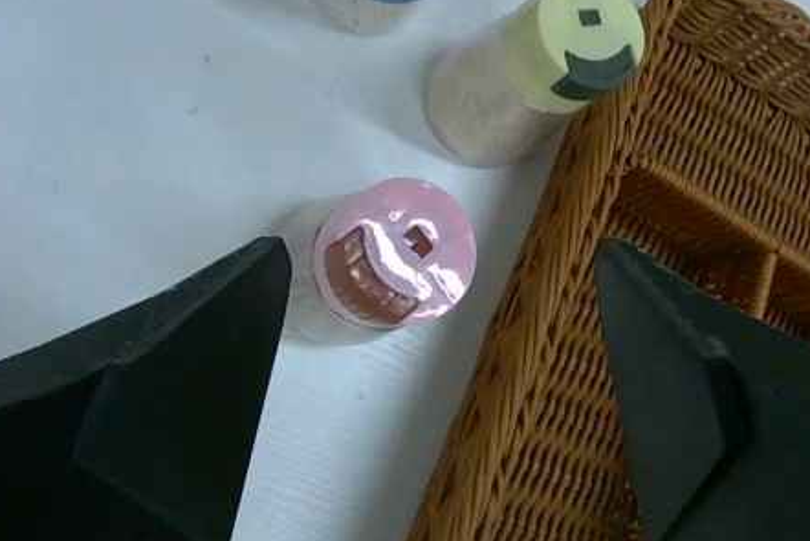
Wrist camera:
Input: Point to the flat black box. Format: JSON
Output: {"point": null}
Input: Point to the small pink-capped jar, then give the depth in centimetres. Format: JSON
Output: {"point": [389, 259], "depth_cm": 22.0}
